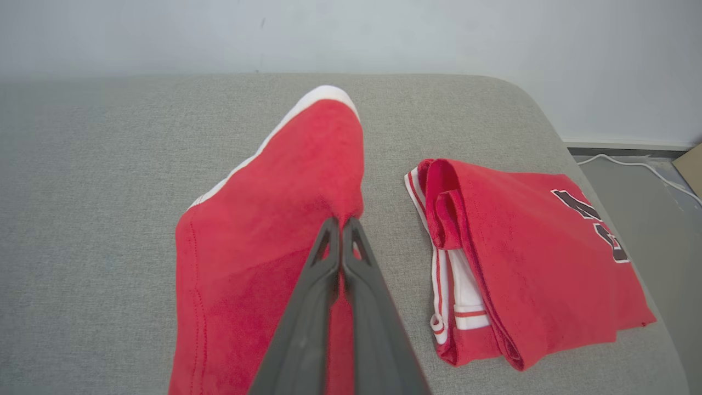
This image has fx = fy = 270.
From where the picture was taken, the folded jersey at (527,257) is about 20.5 centimeters away.
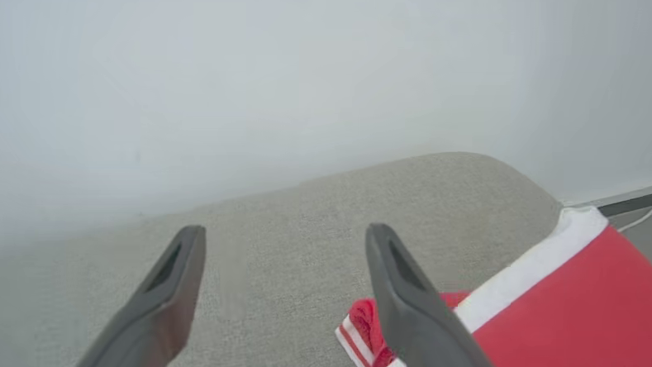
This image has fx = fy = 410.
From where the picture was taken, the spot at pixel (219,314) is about 29.3 centimeters away.
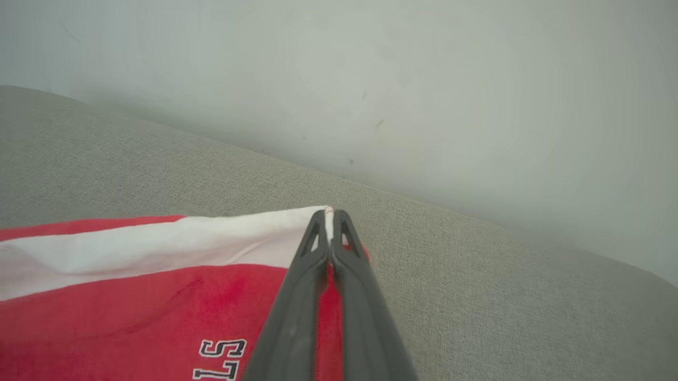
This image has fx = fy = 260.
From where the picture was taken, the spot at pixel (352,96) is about 34.3 centimeters away.
